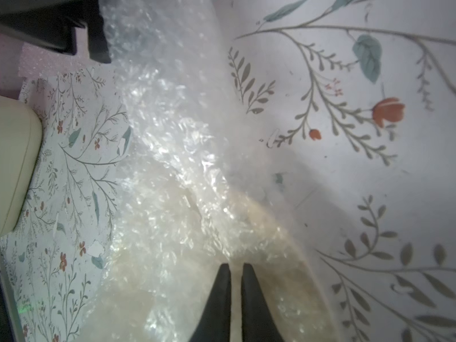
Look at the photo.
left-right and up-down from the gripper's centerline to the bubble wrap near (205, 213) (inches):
left 0.8; up 0.4
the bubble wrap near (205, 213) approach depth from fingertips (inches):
1.3
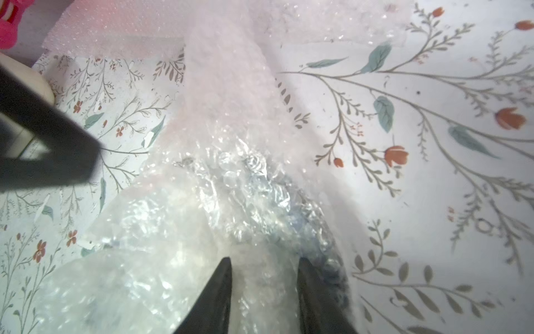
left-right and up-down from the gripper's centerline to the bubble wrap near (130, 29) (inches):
left 7.1; up 5.0
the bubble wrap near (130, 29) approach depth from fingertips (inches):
9.1
